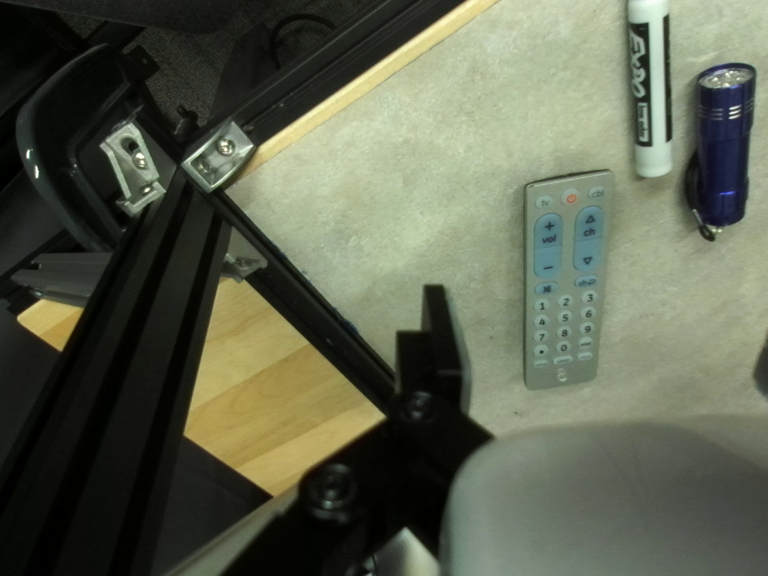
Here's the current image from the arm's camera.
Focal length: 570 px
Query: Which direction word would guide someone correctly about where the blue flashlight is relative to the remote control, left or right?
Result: right
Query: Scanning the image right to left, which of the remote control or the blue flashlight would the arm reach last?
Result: the remote control
